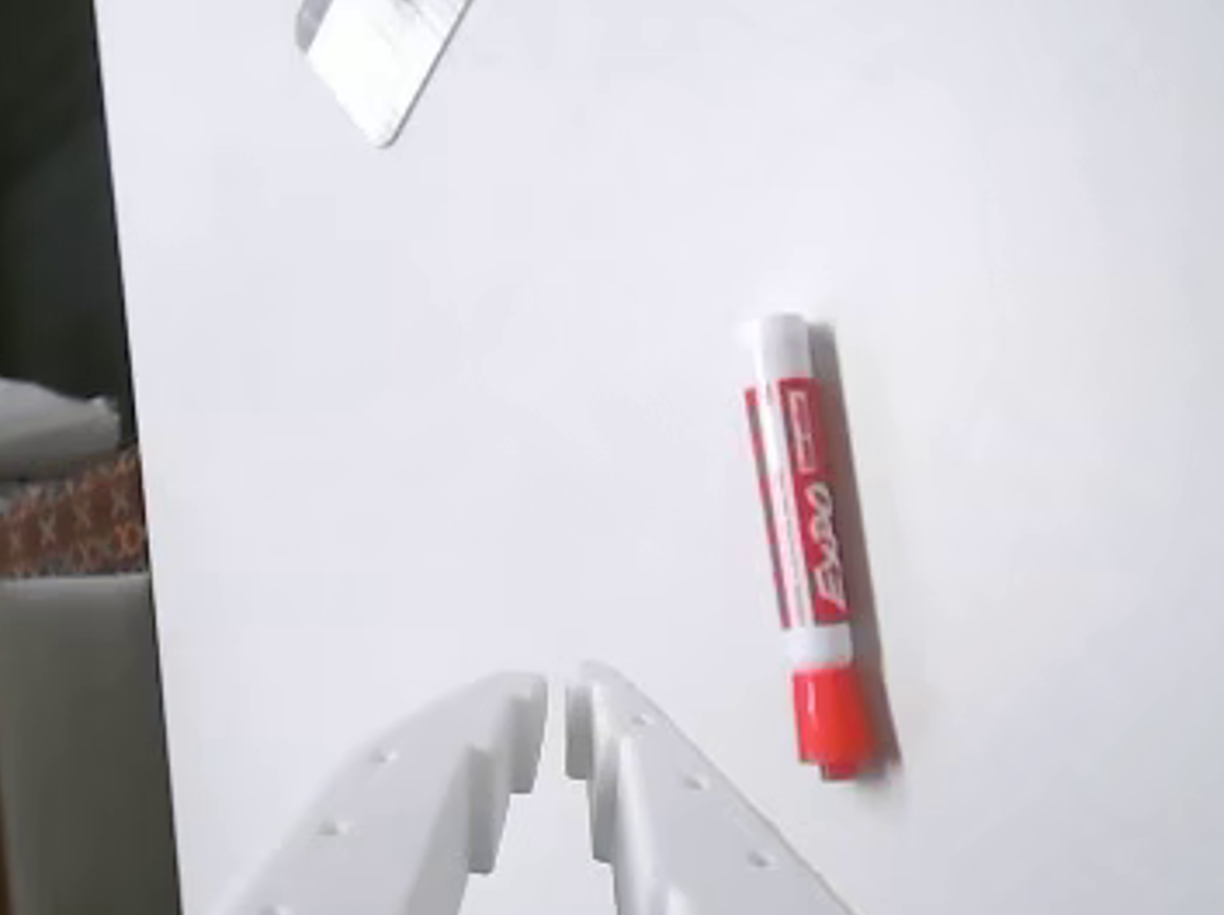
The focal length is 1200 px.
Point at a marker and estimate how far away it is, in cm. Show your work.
Pixel: (792, 448)
Edge pixels: (772, 316), (841, 779)
Apparent span = sqrt((841 - 772)^2 + (779 - 316)^2) = 468 px
True span: about 11.8 cm
Distance = focal length * true span / apparent span = 1200 * 11.8 / 468 = 30.3 cm
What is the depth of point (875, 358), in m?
0.304
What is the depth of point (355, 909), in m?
0.095
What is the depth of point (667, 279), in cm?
35.0
